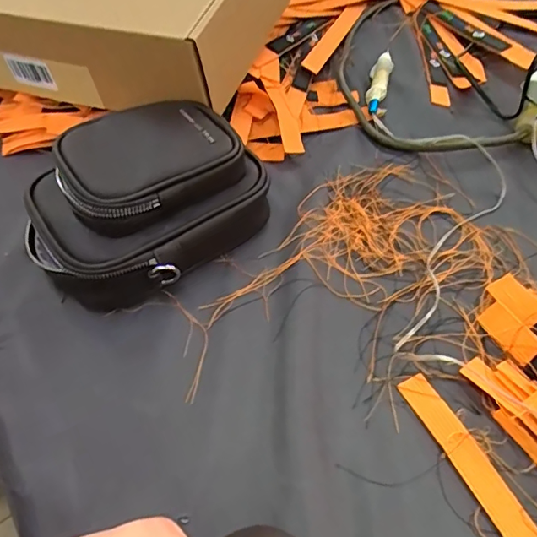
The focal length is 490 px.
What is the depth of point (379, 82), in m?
0.528
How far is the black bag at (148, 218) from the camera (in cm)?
38.1
